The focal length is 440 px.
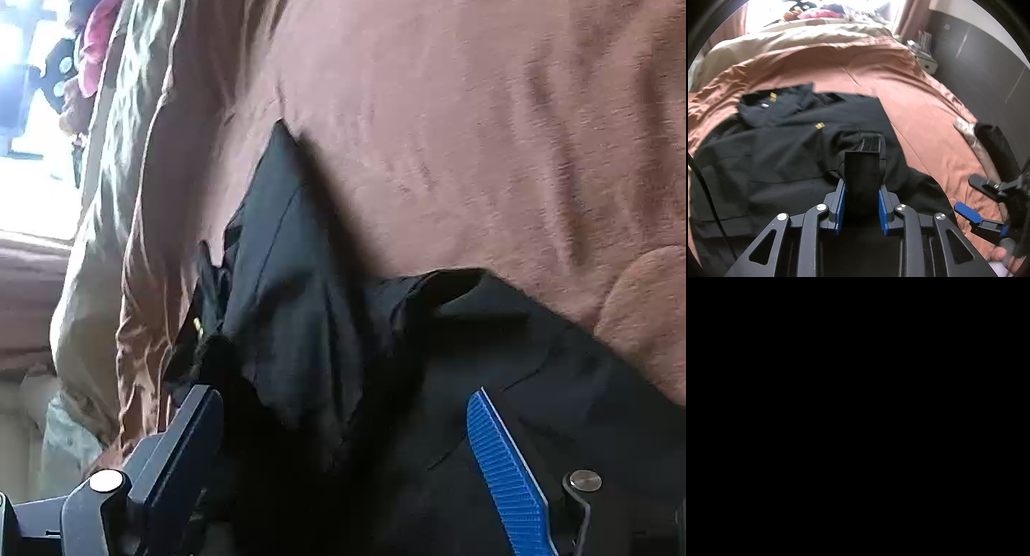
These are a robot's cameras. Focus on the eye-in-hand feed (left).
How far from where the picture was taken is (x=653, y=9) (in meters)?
0.123

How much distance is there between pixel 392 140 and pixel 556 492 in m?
0.233

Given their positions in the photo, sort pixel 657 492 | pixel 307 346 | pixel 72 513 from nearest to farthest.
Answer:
pixel 72 513 < pixel 657 492 < pixel 307 346

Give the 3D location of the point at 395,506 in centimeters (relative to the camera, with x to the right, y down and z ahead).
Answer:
(2.5, 10.7, 19.3)

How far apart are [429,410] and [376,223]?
123 millimetres

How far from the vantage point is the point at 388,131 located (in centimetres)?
27.1

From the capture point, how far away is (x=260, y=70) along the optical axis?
1.525 ft

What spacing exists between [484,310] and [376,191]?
123 mm

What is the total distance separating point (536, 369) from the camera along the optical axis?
162 millimetres

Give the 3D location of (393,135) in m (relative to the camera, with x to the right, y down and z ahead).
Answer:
(0.031, -0.087, 0.266)

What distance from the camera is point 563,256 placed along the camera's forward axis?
16.3 cm

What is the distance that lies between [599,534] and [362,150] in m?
0.270

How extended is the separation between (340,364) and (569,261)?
12.0cm

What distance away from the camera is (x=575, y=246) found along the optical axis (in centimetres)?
15.8

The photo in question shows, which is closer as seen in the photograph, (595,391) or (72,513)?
(72,513)

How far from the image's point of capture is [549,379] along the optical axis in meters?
0.155

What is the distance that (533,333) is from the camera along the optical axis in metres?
0.165

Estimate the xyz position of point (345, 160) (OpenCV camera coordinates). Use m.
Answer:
(0.001, -0.082, 0.309)

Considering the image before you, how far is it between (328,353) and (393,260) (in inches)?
2.59

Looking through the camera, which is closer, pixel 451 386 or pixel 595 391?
pixel 595 391

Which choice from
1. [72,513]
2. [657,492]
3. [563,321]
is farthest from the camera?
[563,321]

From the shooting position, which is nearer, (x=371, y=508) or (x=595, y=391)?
(x=595, y=391)

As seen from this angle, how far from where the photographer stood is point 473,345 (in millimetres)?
186
